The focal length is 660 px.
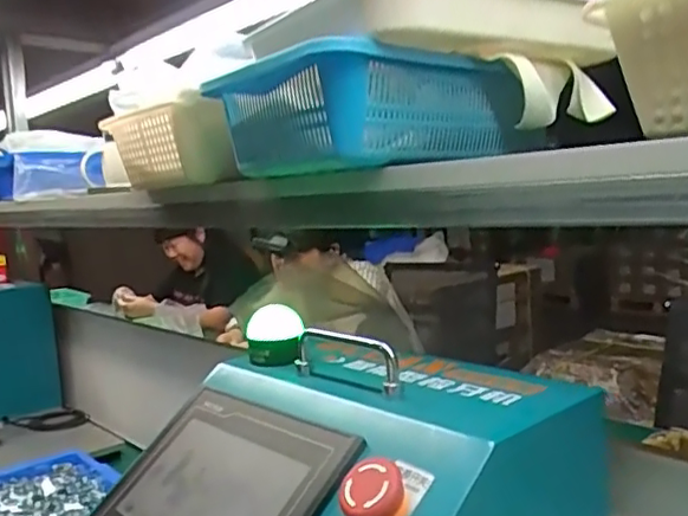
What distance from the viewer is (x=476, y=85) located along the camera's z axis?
0.567 m

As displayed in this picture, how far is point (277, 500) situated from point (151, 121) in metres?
0.463

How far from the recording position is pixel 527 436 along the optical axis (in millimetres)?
453

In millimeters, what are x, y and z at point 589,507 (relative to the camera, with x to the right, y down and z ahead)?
(181, 183, 487)

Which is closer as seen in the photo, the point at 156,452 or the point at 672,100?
the point at 672,100

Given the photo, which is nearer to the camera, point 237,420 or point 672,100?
point 672,100

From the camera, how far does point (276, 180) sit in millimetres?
640

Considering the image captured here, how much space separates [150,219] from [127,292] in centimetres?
153.6

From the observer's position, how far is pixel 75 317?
1.308m

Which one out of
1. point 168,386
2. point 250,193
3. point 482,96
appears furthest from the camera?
point 168,386

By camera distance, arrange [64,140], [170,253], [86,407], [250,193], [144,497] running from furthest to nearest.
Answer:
[170,253] > [64,140] > [86,407] > [250,193] > [144,497]

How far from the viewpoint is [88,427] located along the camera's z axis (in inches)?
48.93

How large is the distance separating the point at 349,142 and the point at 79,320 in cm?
97.3

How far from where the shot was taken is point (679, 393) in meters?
1.400

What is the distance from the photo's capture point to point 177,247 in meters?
2.485

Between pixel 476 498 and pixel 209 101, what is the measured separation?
432 mm

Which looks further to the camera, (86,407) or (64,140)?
(64,140)

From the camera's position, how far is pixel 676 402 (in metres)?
1.410

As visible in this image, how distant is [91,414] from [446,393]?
1.026m

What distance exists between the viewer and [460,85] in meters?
0.558

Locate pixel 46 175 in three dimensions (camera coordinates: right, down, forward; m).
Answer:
(-0.625, -0.173, 1.390)

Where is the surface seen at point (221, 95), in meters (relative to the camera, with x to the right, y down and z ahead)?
(-0.116, -0.155, 0.629)

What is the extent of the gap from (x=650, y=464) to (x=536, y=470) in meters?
0.079
